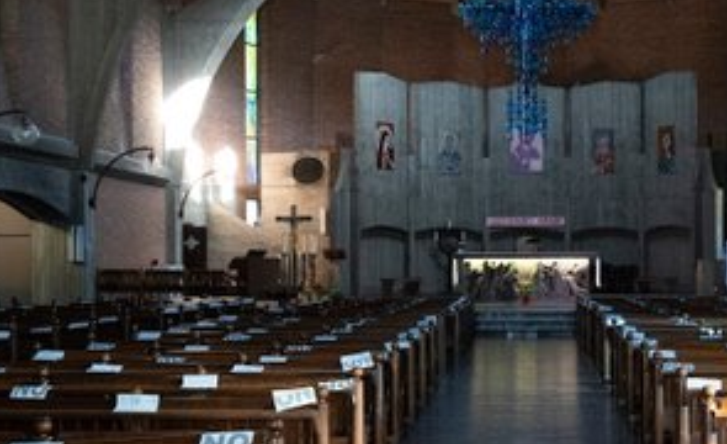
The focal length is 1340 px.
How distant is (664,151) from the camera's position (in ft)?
102

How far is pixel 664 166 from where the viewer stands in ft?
102

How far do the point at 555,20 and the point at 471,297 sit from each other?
5633 mm

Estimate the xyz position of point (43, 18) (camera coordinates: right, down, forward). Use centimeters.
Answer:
(-502, -322, 2181)

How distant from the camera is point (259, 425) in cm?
578

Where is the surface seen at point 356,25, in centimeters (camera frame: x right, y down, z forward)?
(-18, -496, 3403)

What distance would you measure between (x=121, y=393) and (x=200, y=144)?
2516 centimetres

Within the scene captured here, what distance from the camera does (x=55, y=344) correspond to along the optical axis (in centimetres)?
1185

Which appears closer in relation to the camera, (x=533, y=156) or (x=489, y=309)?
(x=489, y=309)

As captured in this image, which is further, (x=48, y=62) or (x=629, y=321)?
(x=48, y=62)

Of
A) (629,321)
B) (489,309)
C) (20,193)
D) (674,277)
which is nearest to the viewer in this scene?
(629,321)

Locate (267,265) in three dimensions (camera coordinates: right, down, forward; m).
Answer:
(-1.90, 0.86, 27.33)

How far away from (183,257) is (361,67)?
292 inches

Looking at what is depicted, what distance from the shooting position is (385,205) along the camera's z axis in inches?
1251

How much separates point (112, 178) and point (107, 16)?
329 cm

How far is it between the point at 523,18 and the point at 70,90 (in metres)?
8.27

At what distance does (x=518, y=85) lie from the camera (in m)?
28.4

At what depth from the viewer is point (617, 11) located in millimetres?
33987

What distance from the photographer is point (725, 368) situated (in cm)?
740

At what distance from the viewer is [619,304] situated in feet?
63.8

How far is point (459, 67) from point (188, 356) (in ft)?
87.7

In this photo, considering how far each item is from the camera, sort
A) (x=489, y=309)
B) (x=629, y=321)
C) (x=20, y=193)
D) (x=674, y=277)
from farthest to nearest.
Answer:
(x=674, y=277) → (x=489, y=309) → (x=20, y=193) → (x=629, y=321)
